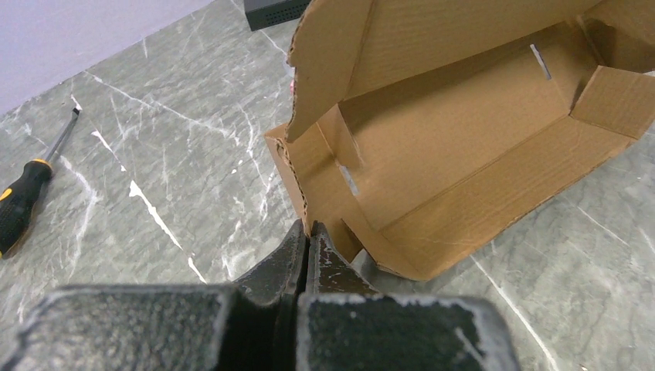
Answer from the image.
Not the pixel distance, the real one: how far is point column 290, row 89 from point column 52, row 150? Best guess: 24.9 cm.
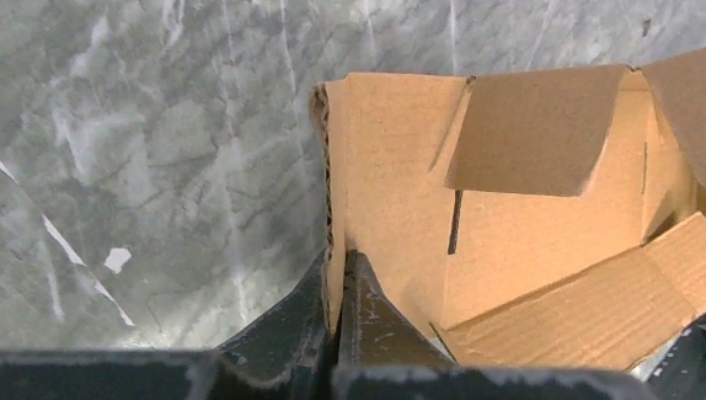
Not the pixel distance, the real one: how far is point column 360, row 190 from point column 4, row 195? Best guess: 9.7 cm.
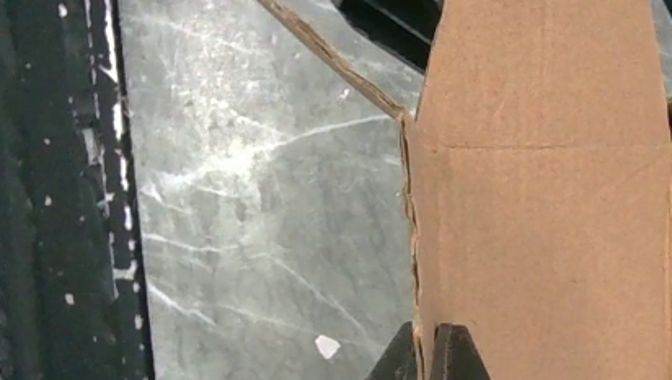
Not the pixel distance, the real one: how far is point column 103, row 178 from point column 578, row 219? Best guess: 21.4 cm.
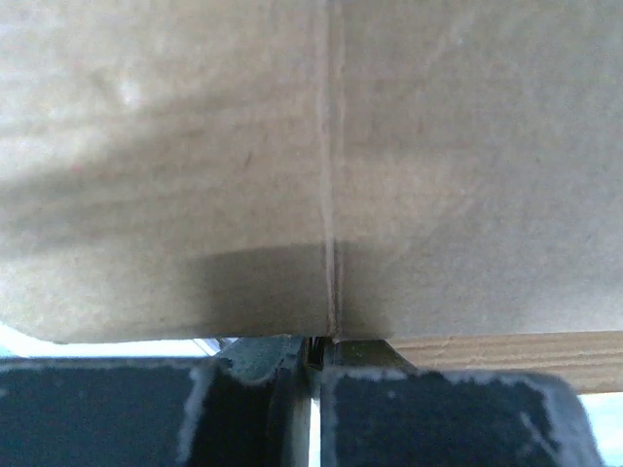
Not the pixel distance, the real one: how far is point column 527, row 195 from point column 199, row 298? Best guess: 5.9 cm.
